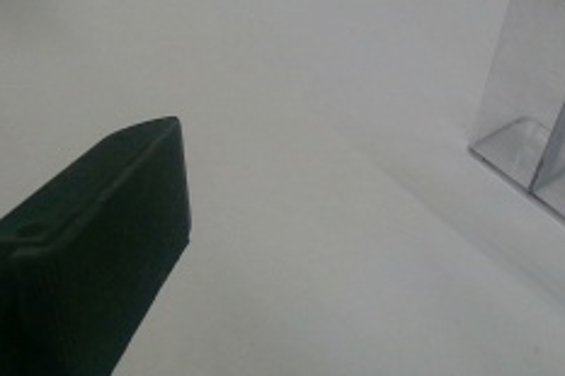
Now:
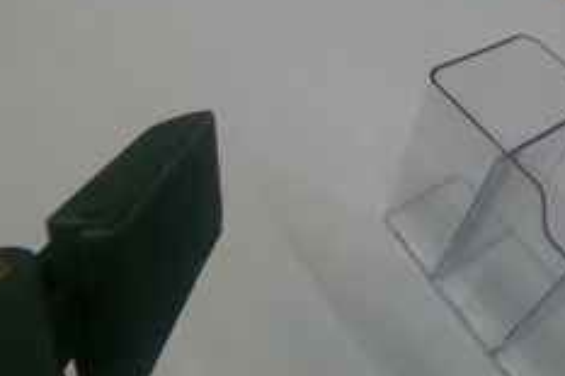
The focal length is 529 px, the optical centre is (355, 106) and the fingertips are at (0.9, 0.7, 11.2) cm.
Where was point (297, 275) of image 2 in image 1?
[399, 196]
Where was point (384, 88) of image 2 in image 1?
[439, 61]
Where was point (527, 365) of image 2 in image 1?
out of view
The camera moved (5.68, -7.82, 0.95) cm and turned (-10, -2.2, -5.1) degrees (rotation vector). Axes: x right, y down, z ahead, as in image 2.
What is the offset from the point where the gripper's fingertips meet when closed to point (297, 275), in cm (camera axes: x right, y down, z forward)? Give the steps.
In image 1: (399, 196)
Lens distortion: small
With the camera's turn undone = (399, 196) rotated by (10, 2.2, 5.1) degrees = (415, 107)
Shift in y = 107 - 275 = -168 px
Pixels from centre = 107 - 106 = 1 px
Depth = (focal length * move down - pixels from centre * move ahead) / shift = (529 * (-7.82) - 1 * 0.95) / (-168) = (-4136.78 - 0.95) / (-168) = -4137.73 / (-168) = 24.6 cm
Right of the camera = (x - centre x) * depth / focal length = (297 - 355) * 24.6 / 529 = -2.7 cm
Down from the camera = (y - centre y) * depth / focal length = (275 - 106) * 24.6 / 529 = 7.9 cm
From the fingertips = (right, down, depth) - fingertips = (-2.7, 7.9, 24.6) - (0.9, 0.7, 11.2) = (-3.6, 7.2, 13.4) cm
If I closed now, would that point be between the fingertips? no
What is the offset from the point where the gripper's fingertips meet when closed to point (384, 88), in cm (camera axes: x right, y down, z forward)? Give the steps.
In image 1: (439, 61)
Lens distortion: small
With the camera's turn undone = (439, 61) rotated by (10, 2.2, 5.1) degrees = (471, -26)
Shift in y = -26 - 88 = -114 px
Pixels from centre = -26 - 106 = -132 px
Depth = (focal length * move down - pixels from centre * move ahead) / shift = (529 * (-7.82) - (-132) * 0.95) / (-114) = (-4136.78 - (-125.4)) / (-114) = -4011.38 / (-114) = 35.2 cm
Right of the camera = (x - centre x) * depth / focal length = (384 - 355) * 35.2 / 529 = 1.9 cm
Down from the camera = (y - centre y) * depth / focal length = (88 - 106) * 35.2 / 529 = -1.2 cm
From the fingertips = (right, down, depth) - fingertips = (1.9, -1.2, 35.2) - (0.9, 0.7, 11.2) = (1.0, -1.9, 24.0) cm
If I closed now, would that point be between the fingertips? no
